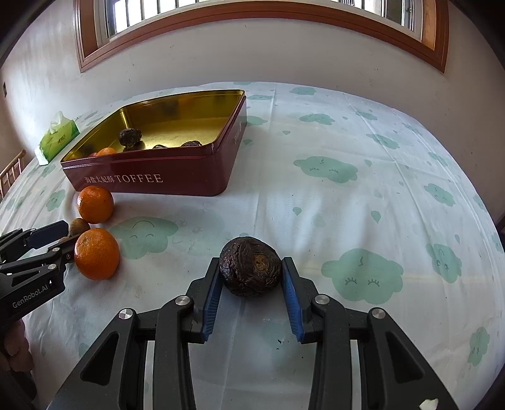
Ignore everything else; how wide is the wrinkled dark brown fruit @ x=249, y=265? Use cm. 3.5
